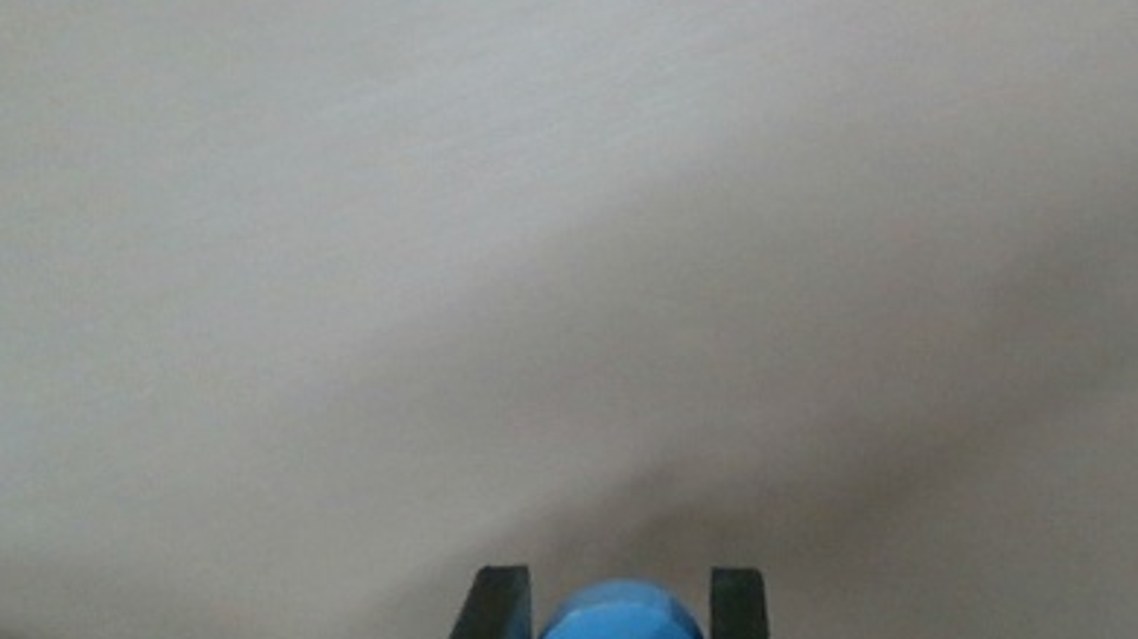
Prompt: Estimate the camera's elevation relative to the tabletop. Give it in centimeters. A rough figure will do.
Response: 23

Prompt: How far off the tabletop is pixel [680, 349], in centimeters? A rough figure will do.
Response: 0

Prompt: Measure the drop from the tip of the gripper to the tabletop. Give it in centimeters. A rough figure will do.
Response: 7

